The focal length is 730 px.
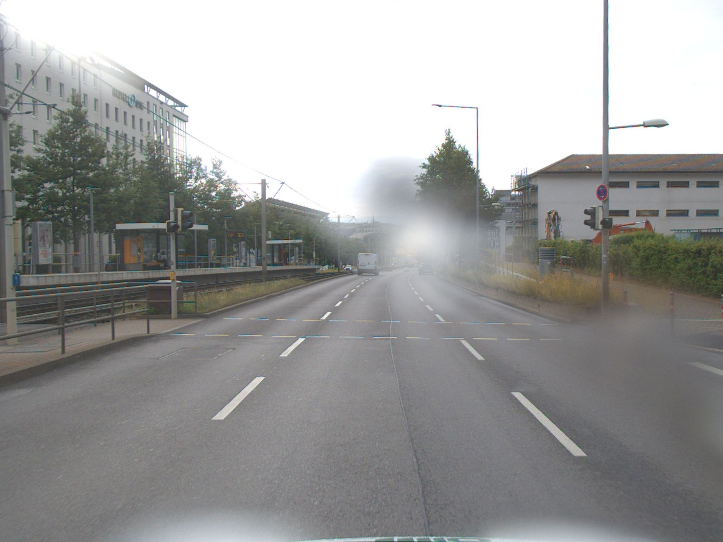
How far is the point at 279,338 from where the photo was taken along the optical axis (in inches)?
577

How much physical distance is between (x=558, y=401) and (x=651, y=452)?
7.31 feet

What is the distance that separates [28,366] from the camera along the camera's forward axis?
33.0 ft

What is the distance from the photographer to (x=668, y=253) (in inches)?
1177

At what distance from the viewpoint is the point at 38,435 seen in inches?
261

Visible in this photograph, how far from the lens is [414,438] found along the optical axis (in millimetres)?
6483

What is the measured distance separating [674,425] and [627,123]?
13.3 meters

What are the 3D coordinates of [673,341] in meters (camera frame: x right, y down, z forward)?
(6.14, 1.33, 14.13)

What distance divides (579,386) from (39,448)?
6286 millimetres

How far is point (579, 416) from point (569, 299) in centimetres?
1441

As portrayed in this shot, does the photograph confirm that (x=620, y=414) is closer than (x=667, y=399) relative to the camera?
Yes

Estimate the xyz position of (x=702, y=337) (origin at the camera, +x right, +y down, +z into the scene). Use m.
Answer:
(6.90, 1.28, 14.48)

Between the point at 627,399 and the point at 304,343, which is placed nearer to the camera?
the point at 627,399

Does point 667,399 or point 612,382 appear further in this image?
point 612,382

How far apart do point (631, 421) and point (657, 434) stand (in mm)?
550

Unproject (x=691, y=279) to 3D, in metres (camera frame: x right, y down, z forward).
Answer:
(12.70, 0.30, 27.56)

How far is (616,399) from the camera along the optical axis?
8337mm

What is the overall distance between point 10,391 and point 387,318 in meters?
12.3

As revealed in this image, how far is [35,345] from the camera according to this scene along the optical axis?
13571 millimetres

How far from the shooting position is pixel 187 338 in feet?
48.6

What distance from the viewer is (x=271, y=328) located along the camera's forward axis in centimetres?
1693

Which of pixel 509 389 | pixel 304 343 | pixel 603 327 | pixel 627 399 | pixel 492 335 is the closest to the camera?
pixel 627 399

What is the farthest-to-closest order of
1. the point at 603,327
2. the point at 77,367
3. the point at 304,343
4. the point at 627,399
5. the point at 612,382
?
the point at 603,327
the point at 304,343
the point at 77,367
the point at 612,382
the point at 627,399
